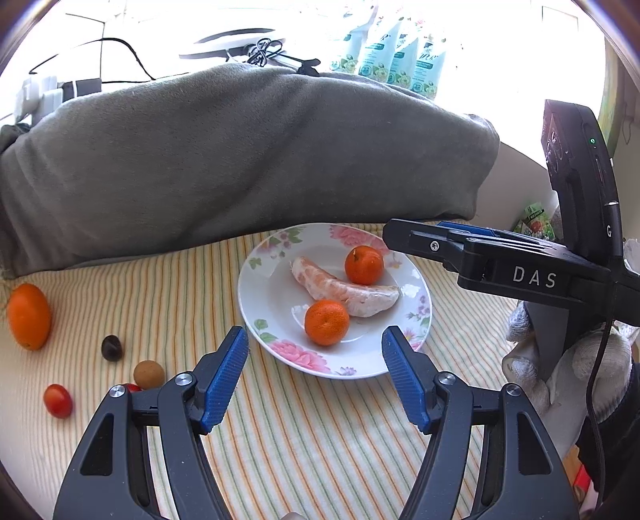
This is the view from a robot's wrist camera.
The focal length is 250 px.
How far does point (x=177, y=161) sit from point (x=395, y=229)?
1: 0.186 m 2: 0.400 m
1
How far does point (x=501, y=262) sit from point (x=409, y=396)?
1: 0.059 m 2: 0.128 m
1
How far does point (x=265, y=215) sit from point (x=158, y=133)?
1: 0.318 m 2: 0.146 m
2
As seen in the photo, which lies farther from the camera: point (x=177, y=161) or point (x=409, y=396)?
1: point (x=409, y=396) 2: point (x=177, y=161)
2
